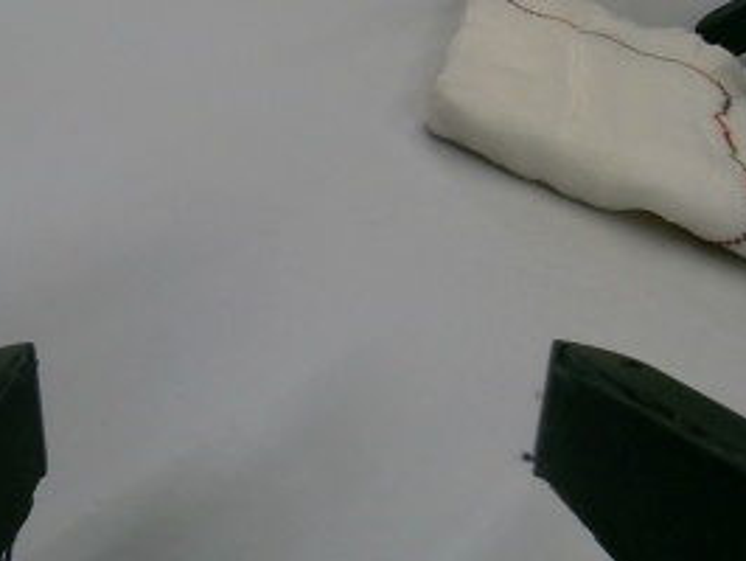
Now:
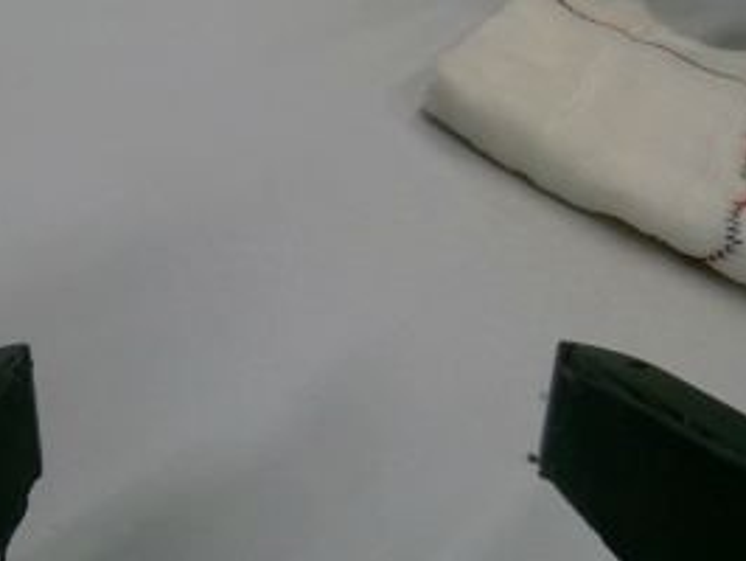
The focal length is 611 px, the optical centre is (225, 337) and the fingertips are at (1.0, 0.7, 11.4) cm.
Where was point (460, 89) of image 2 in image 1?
[469, 110]
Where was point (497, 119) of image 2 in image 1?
[515, 136]
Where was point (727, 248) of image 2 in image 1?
out of view
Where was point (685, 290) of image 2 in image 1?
[701, 275]
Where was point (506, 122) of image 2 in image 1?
[524, 137]
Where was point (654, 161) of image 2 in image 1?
[669, 153]
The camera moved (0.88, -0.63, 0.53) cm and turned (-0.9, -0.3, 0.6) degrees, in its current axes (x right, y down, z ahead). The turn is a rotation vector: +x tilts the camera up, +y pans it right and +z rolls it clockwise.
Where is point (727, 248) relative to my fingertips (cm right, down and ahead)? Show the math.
Same point in image 1: out of view, so can't triangulate
Depth ≈ 18.7 cm
Right of the camera ≈ 15.6 cm
Down from the camera ≈ -2.8 cm
From the fingertips = (right, down, depth) − fingertips = (15.6, -2.8, 18.7) − (1.0, 0.7, 11.4) = (14.6, -3.5, 7.3) cm
Between the fingers? no
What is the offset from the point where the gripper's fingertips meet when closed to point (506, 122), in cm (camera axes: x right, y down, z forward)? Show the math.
Same point in image 1: (524, 137)
Lens distortion: small, but there's too little parallax to triangulate reliably
Depth ≈ 20.6 cm
Right of the camera = (x − centre x) × depth / focal length = (506 − 225) × 20.6 / 611 = 9.5 cm
Down from the camera = (y − centre y) × depth / focal length = (122 − 337) × 20.6 / 611 = -7.2 cm
From the fingertips = (right, down, depth) − fingertips = (9.5, -7.2, 20.6) − (1.0, 0.7, 11.4) = (8.5, -7.9, 9.2) cm
Between the fingers? no
